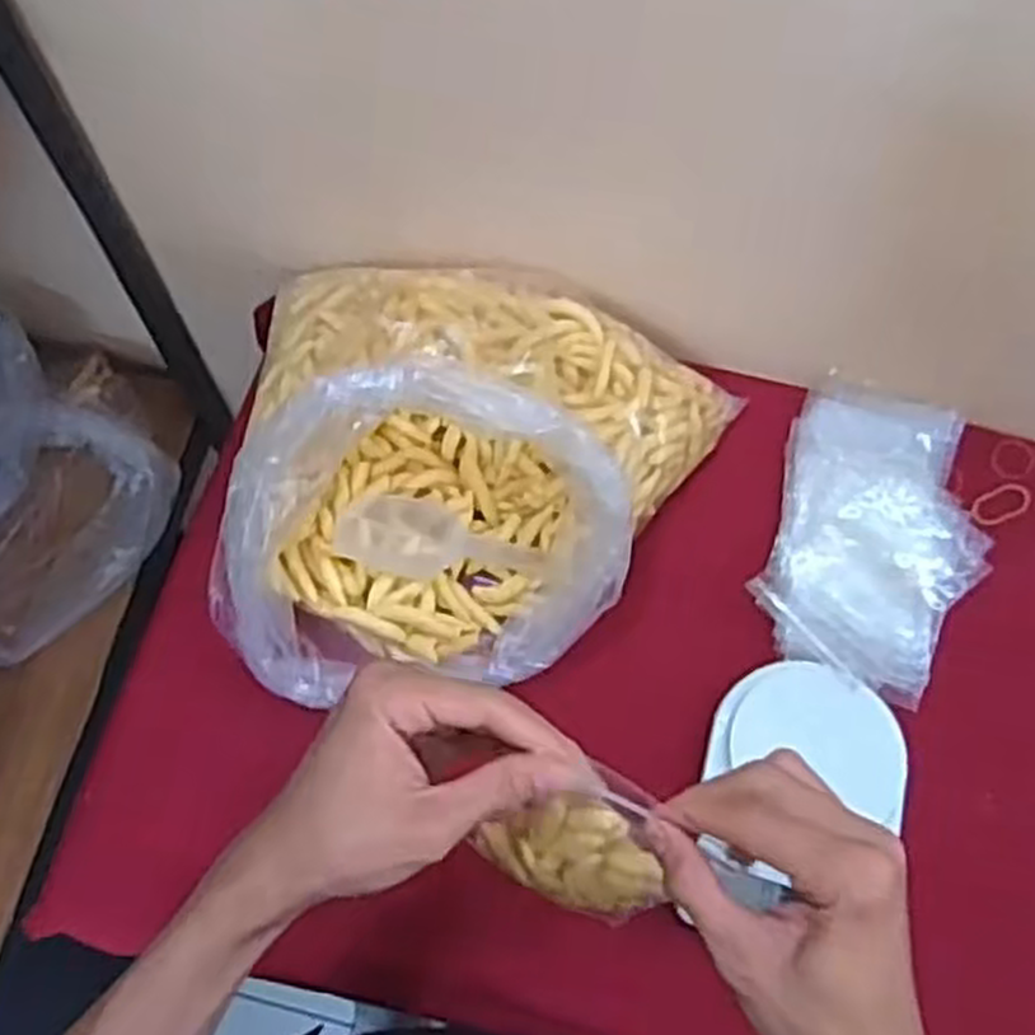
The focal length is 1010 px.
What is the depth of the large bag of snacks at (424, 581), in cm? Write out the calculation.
Edges: (248, 421), (737, 417)
Physical size ≈ 32.7 cm
Size in pixels = √((737 - 248)² + (421 - 417)²) = 489 px
Depth = focal length × physical size / size in pixels = 1010 × 32.7 / 489 = 67.5 cm
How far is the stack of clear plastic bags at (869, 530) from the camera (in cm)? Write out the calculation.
Edges: (949, 411), (873, 689)
Physical size ≈ 21.0 cm
Size in pixels = √((949 - 873)² + (689 - 411)²) = 288 px
Depth = focal length × physical size / size in pixels = 1010 × 21.0 / 288 = 73.6 cm
